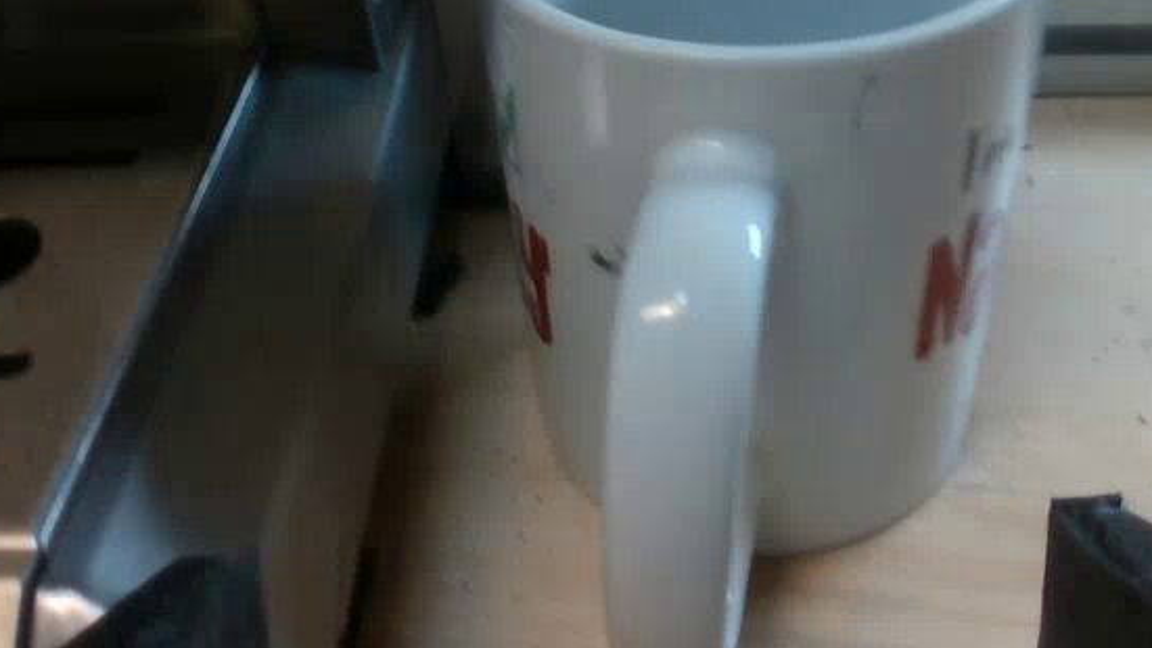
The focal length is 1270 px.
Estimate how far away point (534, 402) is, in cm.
24.4
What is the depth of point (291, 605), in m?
0.16
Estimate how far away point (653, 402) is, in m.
0.14
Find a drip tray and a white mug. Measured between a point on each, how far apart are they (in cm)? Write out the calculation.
Drip tray: at (67, 306), depth ≈ 18.0 cm
White mug: at (776, 191), depth ≈ 16.2 cm
Gap across the image ≈ 9.8 cm
Depth gap = 18.0 - 16.2 = 1.8 cm
Distance = √(gap across the image² + depth gap²) = √(9.8² + 1.8²) = 10.0 cm
